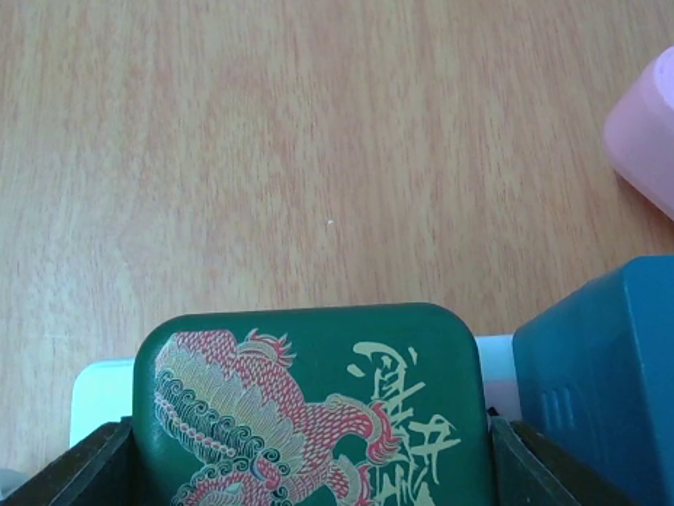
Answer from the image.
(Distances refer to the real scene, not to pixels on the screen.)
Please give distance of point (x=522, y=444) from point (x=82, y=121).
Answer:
18 cm.
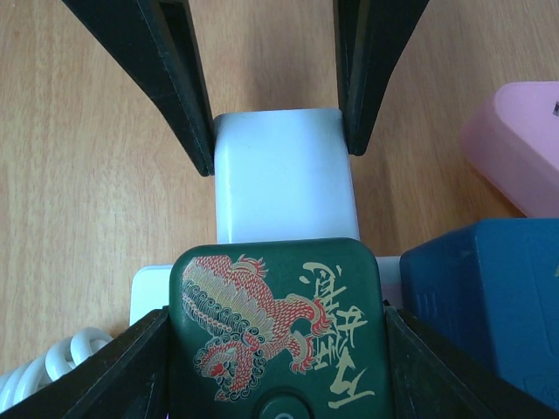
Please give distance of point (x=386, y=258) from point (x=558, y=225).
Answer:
7 cm.
